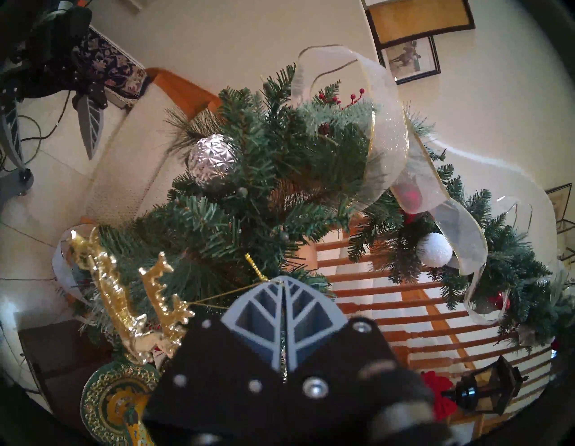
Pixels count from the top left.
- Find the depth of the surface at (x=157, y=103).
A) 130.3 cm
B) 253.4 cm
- A
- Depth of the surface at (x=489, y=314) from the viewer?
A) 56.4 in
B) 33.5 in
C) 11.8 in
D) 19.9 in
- D
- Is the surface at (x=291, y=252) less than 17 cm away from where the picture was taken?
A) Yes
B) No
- B
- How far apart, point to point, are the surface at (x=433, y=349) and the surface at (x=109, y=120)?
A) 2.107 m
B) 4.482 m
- A
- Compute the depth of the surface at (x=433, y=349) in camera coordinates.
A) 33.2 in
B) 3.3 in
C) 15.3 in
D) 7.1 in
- A
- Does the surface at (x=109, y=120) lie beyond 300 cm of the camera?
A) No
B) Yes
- A
